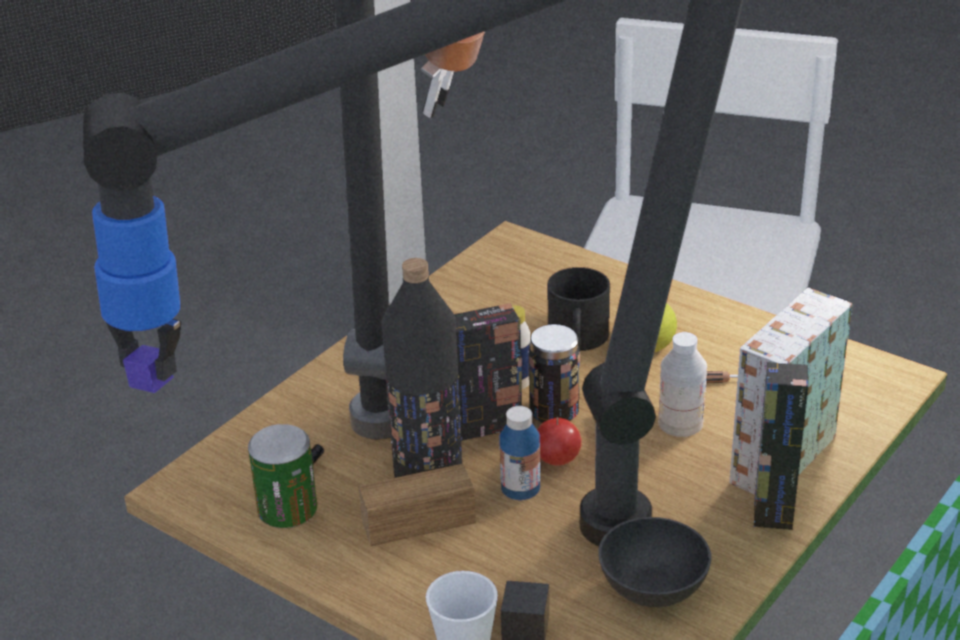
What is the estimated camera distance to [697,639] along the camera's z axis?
1.689 m

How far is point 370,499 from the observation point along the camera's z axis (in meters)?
1.814

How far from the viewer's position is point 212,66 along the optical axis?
4.756 meters

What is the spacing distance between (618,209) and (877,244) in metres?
1.026

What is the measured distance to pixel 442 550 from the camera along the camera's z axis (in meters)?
1.821

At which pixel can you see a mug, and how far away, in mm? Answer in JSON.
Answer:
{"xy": [580, 304], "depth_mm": 2108}

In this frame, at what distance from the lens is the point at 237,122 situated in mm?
1423

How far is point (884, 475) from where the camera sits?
10.224 feet

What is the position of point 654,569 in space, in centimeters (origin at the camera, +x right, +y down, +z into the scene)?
(20.3, 29.1, 177.7)

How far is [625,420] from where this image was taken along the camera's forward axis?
1.708 meters

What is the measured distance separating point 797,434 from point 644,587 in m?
0.248

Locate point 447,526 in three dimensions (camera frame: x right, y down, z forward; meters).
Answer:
(-0.039, 0.250, 1.848)

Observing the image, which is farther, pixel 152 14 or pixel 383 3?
pixel 152 14

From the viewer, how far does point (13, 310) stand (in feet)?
12.239

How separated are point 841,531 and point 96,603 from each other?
1439 mm

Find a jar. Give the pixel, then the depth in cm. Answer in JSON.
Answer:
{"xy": [553, 373], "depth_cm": 196.0}

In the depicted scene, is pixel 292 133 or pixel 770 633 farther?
pixel 292 133

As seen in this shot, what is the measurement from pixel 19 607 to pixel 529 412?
1.452 meters

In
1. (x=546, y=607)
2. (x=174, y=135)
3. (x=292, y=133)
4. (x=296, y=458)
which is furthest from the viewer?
(x=292, y=133)
